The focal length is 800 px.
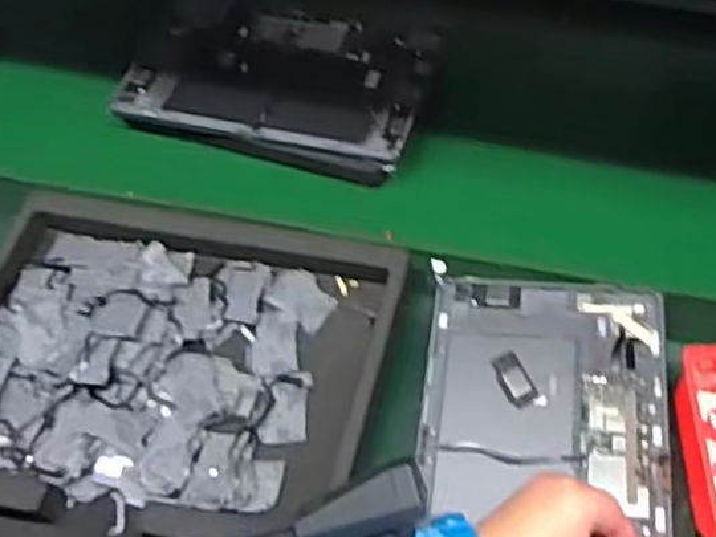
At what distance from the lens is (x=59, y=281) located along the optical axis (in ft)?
2.055

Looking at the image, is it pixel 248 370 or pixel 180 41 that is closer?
pixel 248 370

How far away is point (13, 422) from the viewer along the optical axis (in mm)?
574

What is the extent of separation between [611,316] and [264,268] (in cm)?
25.7

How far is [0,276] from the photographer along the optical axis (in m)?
0.627

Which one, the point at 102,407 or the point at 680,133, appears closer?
the point at 102,407

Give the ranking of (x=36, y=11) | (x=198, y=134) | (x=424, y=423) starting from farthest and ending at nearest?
(x=36, y=11) > (x=198, y=134) > (x=424, y=423)

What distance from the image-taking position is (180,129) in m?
0.715

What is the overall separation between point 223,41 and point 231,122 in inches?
3.95

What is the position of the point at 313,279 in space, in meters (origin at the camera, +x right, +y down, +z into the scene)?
(-0.029, 0.008, 0.609)

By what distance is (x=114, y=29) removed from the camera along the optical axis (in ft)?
4.454

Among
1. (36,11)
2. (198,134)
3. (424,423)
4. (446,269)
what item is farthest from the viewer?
(36,11)

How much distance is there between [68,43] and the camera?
4.443 feet

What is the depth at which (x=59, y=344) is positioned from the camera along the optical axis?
598 millimetres

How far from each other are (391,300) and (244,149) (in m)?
0.209

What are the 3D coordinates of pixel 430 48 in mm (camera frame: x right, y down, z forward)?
(66, -196, 714)

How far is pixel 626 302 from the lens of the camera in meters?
0.556

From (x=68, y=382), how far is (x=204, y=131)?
0.775ft

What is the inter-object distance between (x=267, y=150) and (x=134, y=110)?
117 mm

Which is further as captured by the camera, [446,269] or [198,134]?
[198,134]

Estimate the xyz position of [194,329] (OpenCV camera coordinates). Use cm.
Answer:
(-10.9, 4.2, 59.3)

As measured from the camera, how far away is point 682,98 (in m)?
0.757

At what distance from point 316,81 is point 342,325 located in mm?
249
